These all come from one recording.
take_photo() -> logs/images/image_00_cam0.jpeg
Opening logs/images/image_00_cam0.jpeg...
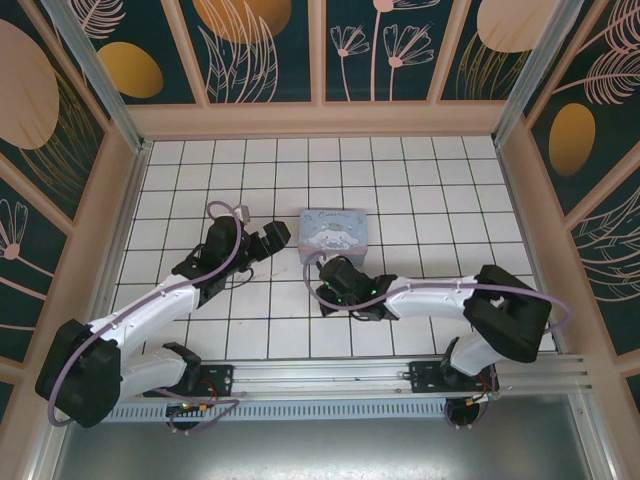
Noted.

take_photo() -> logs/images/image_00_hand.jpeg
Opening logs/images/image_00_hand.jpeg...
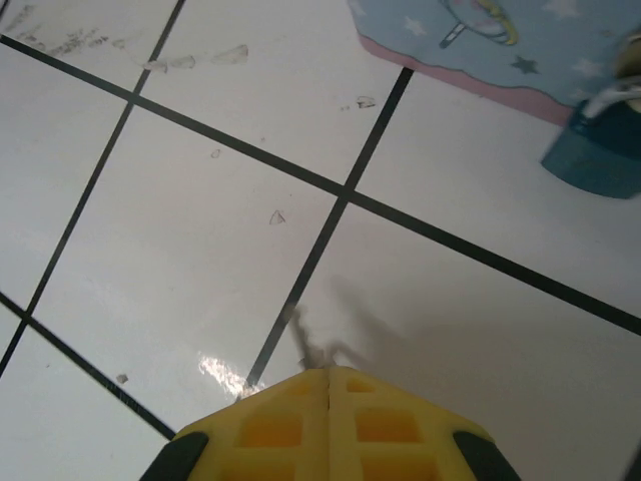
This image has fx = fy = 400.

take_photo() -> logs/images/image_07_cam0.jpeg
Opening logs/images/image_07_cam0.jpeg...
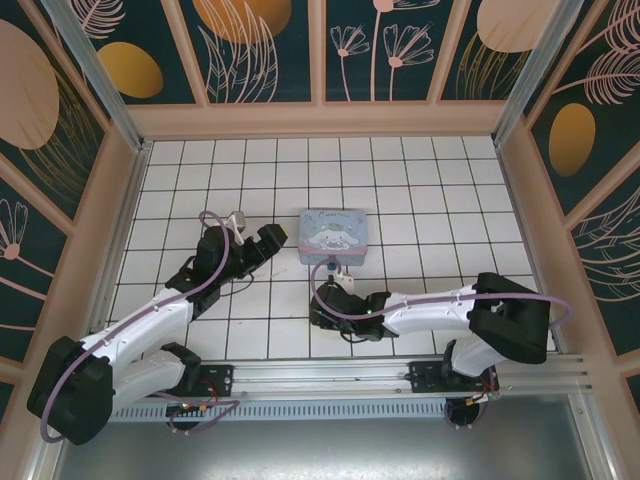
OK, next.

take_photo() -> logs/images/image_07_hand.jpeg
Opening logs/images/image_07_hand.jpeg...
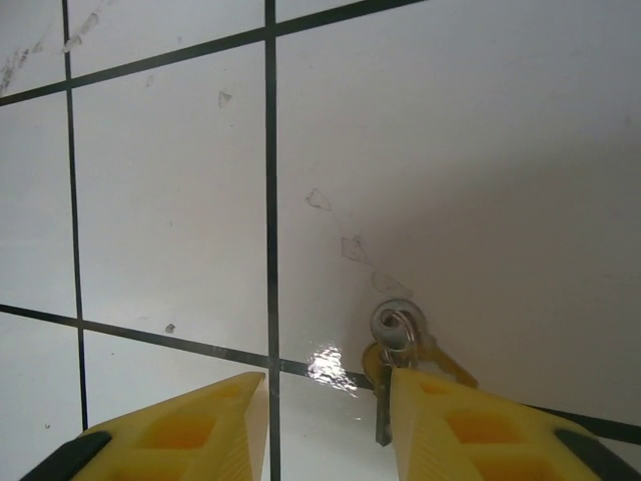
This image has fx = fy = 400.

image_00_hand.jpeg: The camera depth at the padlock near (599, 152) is 9 centimetres.
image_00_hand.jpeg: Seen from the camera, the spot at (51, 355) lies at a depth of 15 centimetres.
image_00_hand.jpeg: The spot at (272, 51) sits 14 centimetres from the camera.
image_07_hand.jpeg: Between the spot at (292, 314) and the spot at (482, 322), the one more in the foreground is the spot at (482, 322).
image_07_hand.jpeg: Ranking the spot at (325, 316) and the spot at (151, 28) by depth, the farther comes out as the spot at (151, 28).
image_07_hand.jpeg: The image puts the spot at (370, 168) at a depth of 10 centimetres.
